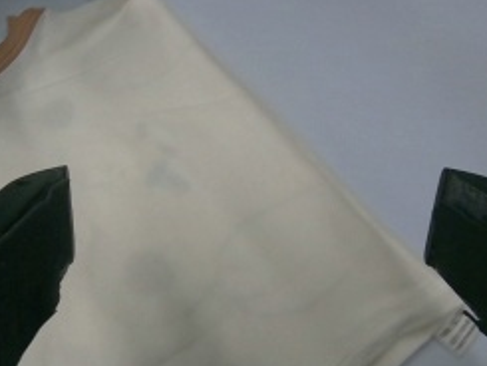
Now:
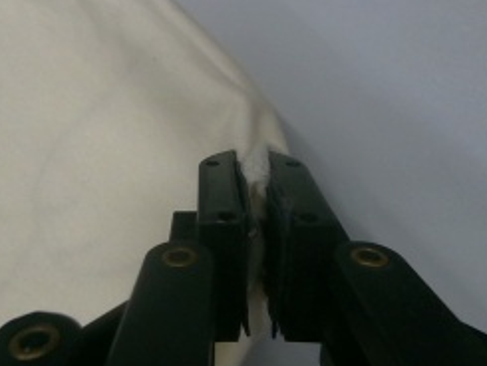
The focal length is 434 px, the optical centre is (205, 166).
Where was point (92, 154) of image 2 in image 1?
[405, 137]
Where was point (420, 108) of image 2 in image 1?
out of view
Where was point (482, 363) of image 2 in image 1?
on the gripper
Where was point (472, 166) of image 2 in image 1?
out of view
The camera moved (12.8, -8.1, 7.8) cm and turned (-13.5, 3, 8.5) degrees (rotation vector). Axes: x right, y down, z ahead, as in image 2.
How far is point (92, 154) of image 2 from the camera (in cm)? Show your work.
In image 1: (405, 137)
Lens distortion: small
Corrected for the turn = (405, 137) rotated by (13.5, -3, -8.5) degrees = (373, 4)
Shift in x = 373 - 92 = 281 px
Pixels from centre = 373 - 205 = 168 px
Depth = (focal length · move right - pixels from centre · move ahead) / shift = (434 · 12.8 - 168 · 7.8) / 281 = (5555.2 - 1310.4) / 281 = 4244.8 / 281 = 15.1 cm
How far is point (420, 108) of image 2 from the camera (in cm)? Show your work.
In image 1: out of view, so can't triangulate
Depth by eye ≈ 16.0 cm
